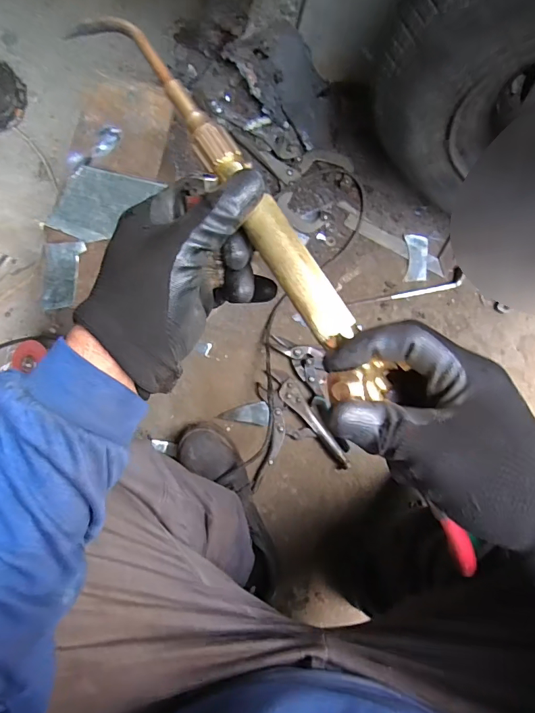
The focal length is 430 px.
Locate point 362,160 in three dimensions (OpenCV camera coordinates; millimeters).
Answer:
(182, -377, 835)

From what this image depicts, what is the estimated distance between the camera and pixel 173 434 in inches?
30.64

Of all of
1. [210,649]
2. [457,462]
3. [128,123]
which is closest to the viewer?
[457,462]

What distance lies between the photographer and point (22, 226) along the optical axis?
86.9 cm

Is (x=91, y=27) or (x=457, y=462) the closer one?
(x=457, y=462)

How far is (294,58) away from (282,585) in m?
0.939

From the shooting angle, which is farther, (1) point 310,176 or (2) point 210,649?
(1) point 310,176

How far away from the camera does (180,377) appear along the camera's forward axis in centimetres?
78.8

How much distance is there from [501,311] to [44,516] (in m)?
0.783

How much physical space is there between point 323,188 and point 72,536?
2.462 ft

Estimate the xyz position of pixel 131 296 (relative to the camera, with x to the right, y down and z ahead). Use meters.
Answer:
(-0.080, -0.036, 0.257)

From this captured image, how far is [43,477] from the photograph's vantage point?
25.0 cm

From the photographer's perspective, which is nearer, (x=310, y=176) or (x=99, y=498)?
(x=99, y=498)

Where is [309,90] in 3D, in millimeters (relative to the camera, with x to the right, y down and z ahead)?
(80, -503, 821)

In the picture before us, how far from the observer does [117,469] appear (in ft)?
0.957

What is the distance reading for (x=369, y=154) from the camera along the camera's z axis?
32.95 inches

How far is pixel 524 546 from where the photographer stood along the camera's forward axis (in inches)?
9.01

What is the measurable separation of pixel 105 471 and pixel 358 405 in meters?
0.163

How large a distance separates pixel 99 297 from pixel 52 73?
0.922m

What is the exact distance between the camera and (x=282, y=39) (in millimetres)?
792

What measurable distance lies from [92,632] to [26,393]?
0.665 feet

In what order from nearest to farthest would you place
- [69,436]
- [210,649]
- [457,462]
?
[457,462] → [69,436] → [210,649]

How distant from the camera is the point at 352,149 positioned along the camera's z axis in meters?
0.838
